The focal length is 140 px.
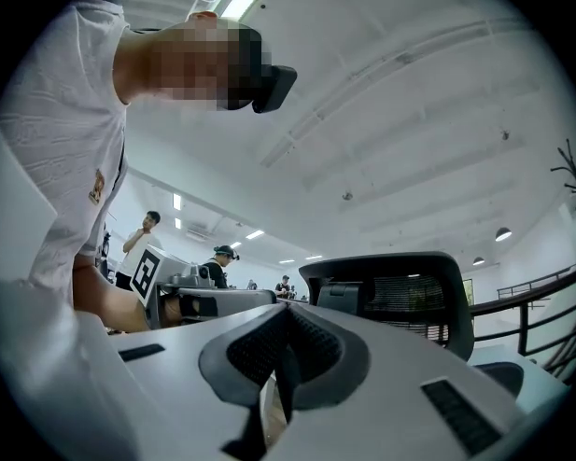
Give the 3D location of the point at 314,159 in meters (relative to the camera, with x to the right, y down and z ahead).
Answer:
(0.551, -1.510, 2.766)

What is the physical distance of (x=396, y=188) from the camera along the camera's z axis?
2.911 m

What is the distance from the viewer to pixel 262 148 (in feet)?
8.740

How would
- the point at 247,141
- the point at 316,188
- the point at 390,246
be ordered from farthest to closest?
the point at 390,246, the point at 316,188, the point at 247,141

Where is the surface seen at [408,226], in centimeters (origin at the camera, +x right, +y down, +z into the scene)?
(374.2, -13.6, 360.1)

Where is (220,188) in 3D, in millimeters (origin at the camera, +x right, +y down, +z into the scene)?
(-1453, -901, 2817)

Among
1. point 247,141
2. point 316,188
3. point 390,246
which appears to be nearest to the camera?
point 247,141

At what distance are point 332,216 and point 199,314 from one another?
13.483ft

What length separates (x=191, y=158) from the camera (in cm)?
251.0

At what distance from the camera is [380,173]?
2743 mm

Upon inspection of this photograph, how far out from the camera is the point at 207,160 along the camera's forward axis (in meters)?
2.593

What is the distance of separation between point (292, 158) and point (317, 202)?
4.551 ft

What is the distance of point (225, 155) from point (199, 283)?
3.289 m

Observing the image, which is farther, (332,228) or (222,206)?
(332,228)

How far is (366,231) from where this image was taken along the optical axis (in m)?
4.112

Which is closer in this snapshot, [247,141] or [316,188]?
[247,141]

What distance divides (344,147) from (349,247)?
10.805 ft

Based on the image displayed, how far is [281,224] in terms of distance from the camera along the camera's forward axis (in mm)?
3602

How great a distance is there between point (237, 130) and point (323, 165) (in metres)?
1.918

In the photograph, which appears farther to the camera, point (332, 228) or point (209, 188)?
point (332, 228)

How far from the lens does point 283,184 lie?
350.9 cm

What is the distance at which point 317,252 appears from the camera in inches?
172.67

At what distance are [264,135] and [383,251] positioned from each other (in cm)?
519.4
